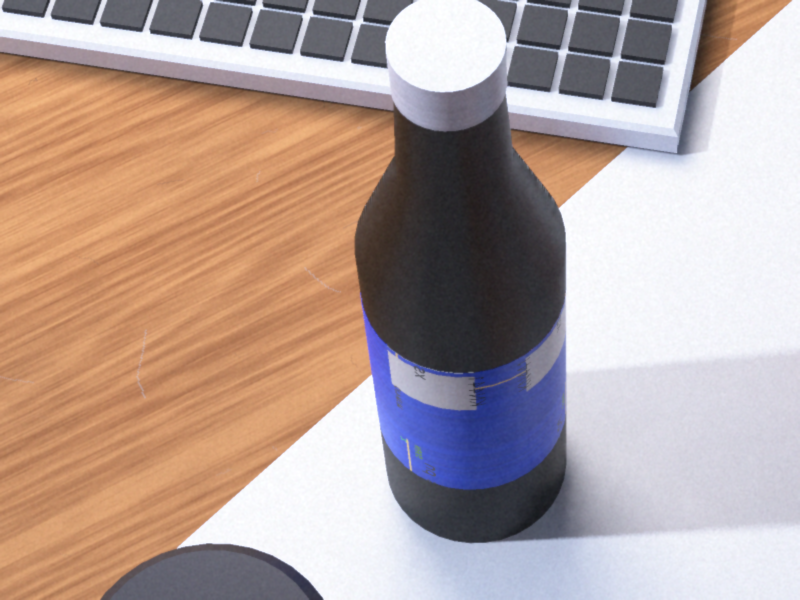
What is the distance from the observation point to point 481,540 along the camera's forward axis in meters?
0.77

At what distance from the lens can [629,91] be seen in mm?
840

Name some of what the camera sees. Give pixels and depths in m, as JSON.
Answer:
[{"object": "bottle", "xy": [463, 288], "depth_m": 0.645}]

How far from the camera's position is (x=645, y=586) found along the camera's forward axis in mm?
762

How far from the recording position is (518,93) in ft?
2.78

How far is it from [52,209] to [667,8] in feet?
0.77

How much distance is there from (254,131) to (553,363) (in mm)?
207

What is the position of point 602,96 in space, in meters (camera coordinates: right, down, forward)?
(0.072, -0.072, 0.841)

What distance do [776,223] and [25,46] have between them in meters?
0.28

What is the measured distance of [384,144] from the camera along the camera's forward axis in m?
0.86

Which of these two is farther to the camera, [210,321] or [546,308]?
[210,321]

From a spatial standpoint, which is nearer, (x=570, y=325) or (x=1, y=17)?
(x=570, y=325)

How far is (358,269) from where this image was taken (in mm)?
667

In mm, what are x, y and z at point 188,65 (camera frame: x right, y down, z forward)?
(-77, -86, 865)

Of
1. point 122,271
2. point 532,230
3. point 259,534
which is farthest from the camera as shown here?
point 122,271

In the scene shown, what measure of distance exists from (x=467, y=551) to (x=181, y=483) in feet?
0.33

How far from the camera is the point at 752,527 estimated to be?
2.527 feet

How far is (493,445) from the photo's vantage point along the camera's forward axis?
715mm
